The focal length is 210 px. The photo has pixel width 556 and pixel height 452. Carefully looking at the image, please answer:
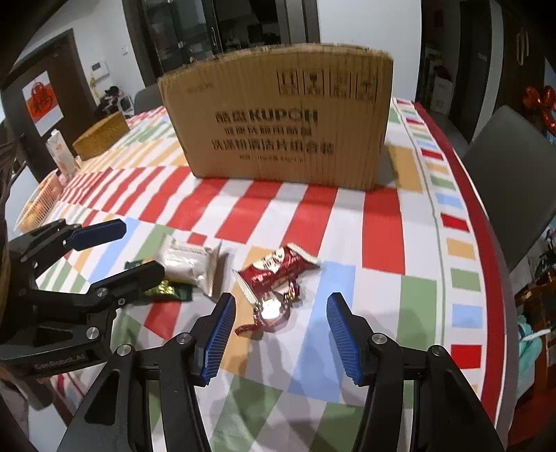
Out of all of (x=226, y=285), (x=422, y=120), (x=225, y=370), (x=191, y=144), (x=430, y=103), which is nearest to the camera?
(x=225, y=370)

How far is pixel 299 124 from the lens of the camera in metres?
0.173

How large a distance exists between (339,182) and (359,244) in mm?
74

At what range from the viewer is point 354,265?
0.567 ft

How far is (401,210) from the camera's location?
0.202m

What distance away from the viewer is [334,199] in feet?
0.721

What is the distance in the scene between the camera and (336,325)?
0.331 ft

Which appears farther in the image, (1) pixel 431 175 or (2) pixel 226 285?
(1) pixel 431 175

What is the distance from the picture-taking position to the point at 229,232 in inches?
8.24

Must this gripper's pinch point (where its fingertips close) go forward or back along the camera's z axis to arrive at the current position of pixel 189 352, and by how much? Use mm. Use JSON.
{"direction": "back", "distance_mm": 58}

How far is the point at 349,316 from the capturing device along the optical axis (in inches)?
3.75

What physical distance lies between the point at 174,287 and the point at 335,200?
18.0 centimetres

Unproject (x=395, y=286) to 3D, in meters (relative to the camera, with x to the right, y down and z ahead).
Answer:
(0.094, 0.039, 0.156)

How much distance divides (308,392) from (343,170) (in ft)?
0.656

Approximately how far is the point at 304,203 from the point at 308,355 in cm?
14.7

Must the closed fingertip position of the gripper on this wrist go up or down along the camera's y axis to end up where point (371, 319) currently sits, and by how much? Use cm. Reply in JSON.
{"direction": "down", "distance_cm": 2.4}

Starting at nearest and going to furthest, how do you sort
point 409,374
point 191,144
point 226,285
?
point 409,374 → point 226,285 → point 191,144

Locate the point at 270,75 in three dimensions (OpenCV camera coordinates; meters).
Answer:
(-0.009, -0.134, 0.138)

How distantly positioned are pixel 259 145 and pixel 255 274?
13.1cm

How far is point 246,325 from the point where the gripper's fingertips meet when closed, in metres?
0.040

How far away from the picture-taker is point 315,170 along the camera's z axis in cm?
21.5

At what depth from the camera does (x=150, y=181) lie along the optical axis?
0.293 metres

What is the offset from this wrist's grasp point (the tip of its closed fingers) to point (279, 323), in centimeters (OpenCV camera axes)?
(-0.2, 2.5, 1.9)

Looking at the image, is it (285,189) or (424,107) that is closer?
(285,189)

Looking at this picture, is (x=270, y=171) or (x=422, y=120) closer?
(x=270, y=171)

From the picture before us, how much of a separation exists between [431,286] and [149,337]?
25.1 cm

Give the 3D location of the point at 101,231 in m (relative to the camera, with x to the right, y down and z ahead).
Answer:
(-0.149, -0.007, 0.132)
